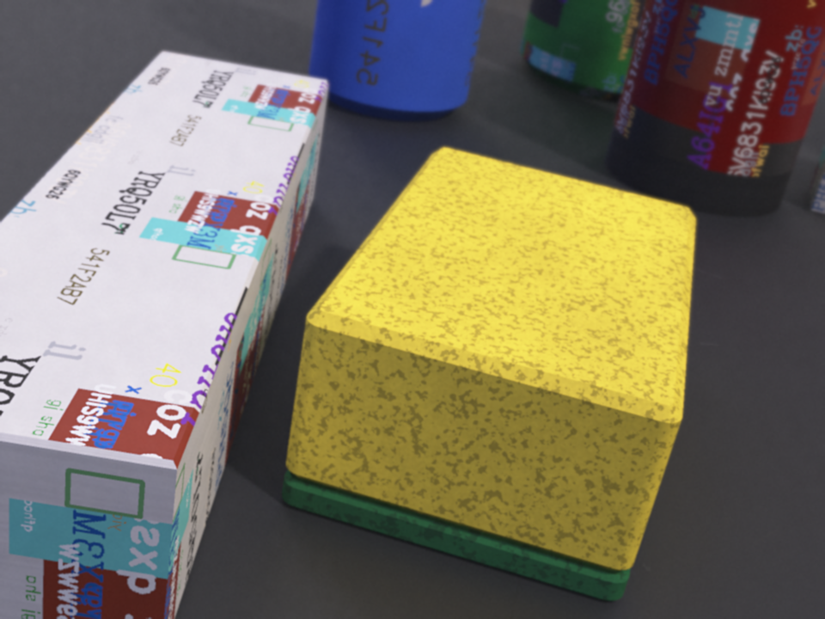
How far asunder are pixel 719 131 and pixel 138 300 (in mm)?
236

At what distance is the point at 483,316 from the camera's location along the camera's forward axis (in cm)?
19.5

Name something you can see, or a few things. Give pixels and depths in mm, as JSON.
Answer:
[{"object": "sponge", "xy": [500, 372], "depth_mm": 182}]

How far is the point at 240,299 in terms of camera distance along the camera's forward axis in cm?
19.5

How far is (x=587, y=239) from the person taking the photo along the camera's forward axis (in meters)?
0.23

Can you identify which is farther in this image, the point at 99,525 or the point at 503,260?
the point at 503,260

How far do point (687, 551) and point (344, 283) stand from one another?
0.08m

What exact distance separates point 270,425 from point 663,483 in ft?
0.27

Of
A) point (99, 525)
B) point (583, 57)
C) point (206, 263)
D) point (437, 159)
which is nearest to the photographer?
point (99, 525)

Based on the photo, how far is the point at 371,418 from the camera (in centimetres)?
19.1

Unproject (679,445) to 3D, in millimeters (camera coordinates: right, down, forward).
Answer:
(58, 30, 246)

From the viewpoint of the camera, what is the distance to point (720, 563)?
0.21 m

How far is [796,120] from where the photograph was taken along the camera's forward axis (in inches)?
14.56

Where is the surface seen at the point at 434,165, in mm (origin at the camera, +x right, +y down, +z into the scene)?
(5, -33, 258)

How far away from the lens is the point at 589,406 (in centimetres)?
18.0

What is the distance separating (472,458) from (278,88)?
147 mm

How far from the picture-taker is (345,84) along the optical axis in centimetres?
40.1

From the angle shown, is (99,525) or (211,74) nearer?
(99,525)
